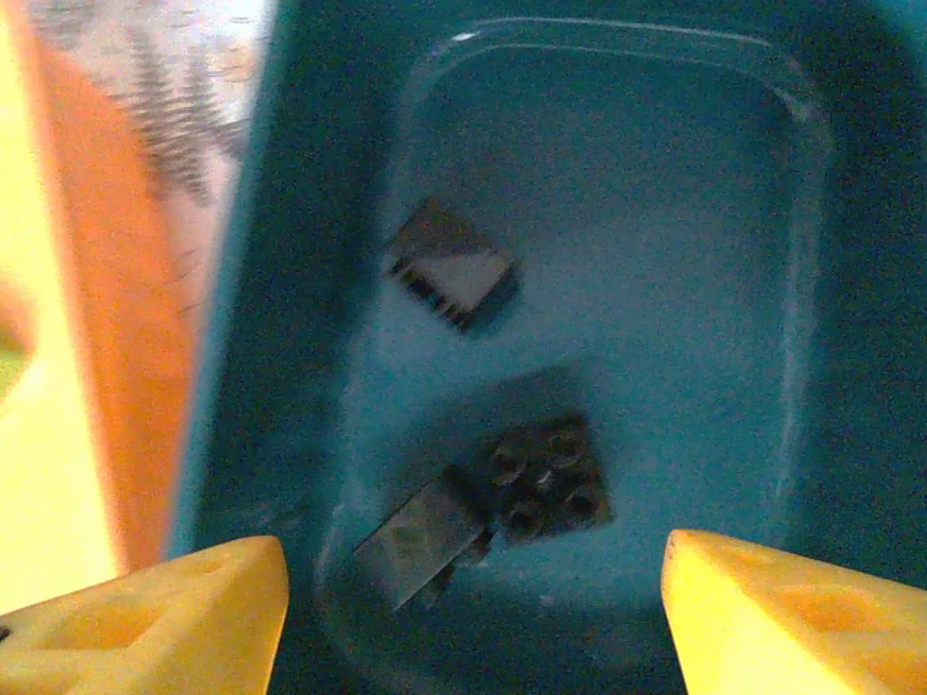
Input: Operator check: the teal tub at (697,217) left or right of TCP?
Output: right
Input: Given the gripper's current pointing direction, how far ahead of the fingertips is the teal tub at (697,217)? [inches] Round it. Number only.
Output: 4
